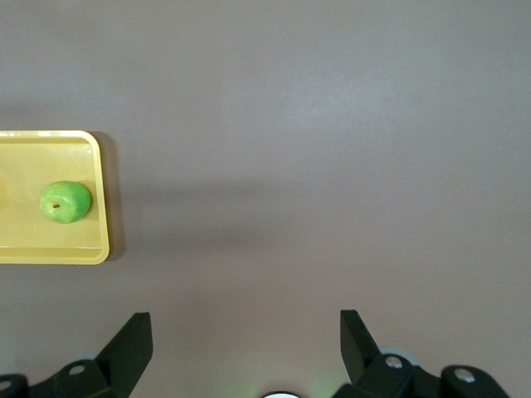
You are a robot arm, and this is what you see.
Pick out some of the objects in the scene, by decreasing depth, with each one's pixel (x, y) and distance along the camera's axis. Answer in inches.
1. yellow tray: [30, 161]; 24.8 in
2. green apple: [62, 201]; 22.6 in

